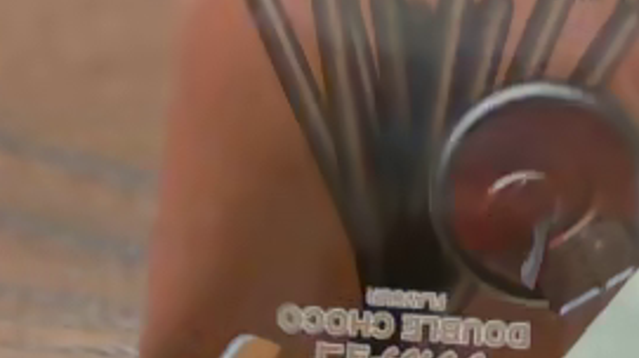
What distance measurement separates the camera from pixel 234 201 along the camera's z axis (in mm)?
114

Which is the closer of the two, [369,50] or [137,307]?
[369,50]

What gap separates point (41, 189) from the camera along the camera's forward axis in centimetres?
14.9

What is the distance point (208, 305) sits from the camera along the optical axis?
112 millimetres

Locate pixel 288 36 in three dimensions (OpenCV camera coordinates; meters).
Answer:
(-0.004, -0.021, 0.118)

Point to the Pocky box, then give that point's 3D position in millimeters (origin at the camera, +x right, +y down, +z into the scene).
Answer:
(430, 276), at (16, 14, 107)

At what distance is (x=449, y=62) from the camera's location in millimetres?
113

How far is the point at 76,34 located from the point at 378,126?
0.07 meters

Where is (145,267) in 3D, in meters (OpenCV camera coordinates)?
(-0.030, 0.016, 0.143)

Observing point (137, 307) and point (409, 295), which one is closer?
point (409, 295)

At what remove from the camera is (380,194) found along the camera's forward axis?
0.363ft

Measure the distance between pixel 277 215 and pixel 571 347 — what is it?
0.151 ft

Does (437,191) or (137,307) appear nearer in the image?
(437,191)

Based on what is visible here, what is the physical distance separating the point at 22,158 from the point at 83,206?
15 millimetres

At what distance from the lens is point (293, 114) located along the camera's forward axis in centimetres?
11.5

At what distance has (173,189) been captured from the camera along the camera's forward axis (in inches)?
4.62

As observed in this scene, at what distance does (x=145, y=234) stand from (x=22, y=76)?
1.50 inches

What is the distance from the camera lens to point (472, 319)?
0.10 meters
